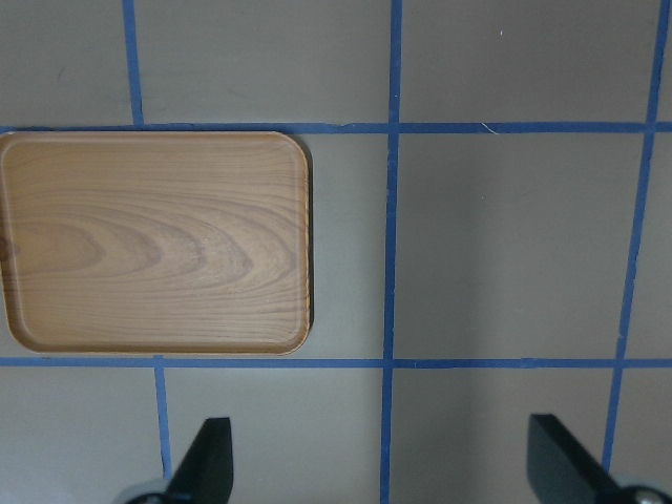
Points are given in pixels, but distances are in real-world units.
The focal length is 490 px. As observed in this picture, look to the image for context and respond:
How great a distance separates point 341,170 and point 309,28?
0.131 meters

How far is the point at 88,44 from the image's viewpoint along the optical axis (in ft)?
1.466

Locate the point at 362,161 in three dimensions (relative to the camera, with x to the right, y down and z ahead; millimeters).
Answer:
(23, -89, 467)

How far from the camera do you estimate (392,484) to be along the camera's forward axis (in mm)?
541

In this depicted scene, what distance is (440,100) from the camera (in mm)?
454

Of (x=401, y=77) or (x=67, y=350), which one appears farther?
(x=67, y=350)

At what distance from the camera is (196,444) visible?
5.07 inches

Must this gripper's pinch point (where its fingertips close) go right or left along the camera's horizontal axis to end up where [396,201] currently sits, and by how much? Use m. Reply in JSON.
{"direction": "right", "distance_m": 0.044}

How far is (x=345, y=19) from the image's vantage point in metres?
0.440

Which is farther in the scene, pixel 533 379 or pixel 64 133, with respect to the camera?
pixel 533 379

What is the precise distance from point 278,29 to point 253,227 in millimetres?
184

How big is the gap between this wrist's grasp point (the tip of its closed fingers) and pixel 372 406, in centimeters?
37.7

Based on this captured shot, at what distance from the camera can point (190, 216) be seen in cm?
47.8

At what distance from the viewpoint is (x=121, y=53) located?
0.448 m

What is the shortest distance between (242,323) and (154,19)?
0.981ft

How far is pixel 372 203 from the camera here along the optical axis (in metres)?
0.475

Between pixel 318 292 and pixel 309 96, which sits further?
pixel 318 292

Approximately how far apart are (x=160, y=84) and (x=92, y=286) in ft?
0.695

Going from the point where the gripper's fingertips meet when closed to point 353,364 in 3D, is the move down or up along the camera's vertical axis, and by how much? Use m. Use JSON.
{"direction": "down", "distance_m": 0.059}

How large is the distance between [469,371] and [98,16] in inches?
19.57

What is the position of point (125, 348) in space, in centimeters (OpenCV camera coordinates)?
(-22.3, 9.8, 50.9)

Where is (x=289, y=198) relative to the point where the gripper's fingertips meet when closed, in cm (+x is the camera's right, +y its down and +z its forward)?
(-6.0, -11.1, 31.3)

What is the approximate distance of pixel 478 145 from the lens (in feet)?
1.518

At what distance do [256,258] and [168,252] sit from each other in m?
0.088

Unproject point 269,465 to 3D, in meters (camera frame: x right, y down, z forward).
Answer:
(-0.077, 0.234, 0.537)
